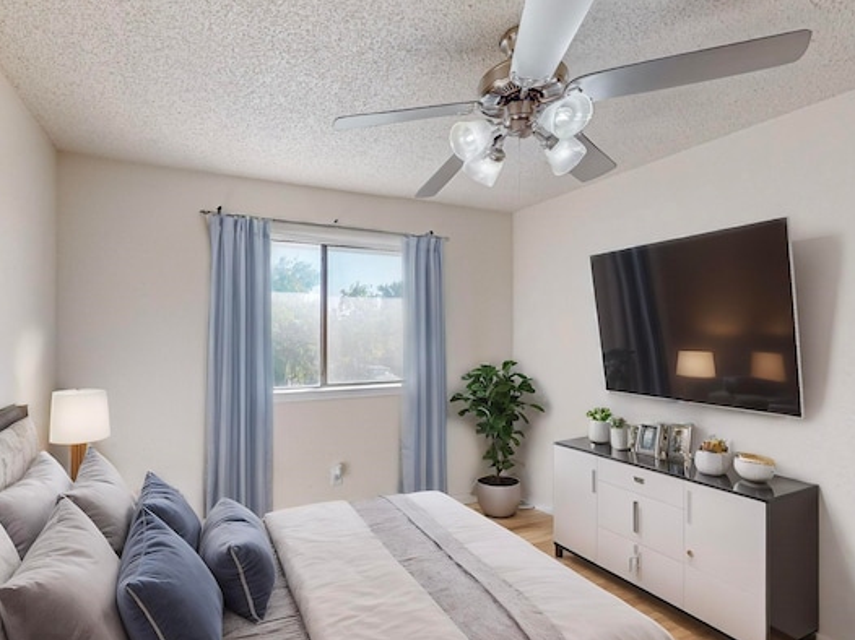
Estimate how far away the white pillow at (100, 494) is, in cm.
177.6
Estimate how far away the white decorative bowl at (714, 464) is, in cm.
263.9
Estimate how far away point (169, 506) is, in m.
1.899
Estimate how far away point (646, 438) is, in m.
3.129
